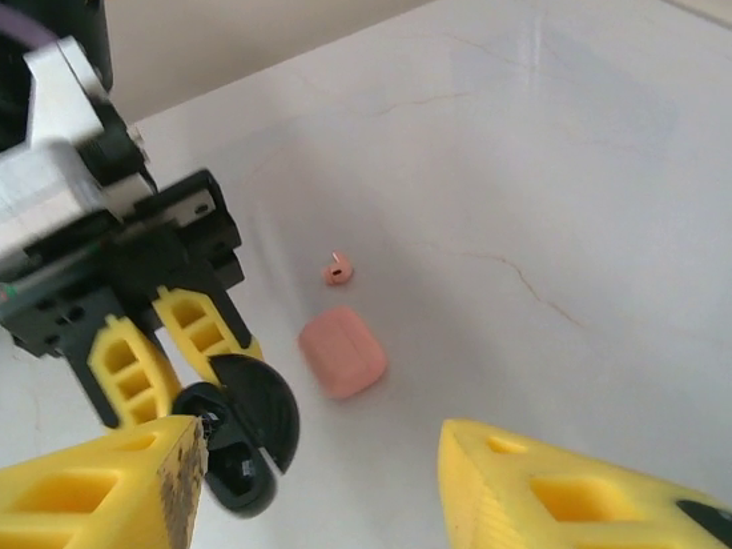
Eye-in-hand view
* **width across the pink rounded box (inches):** 1.8
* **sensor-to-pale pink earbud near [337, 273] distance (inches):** 15.2
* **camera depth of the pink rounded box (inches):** 12.8
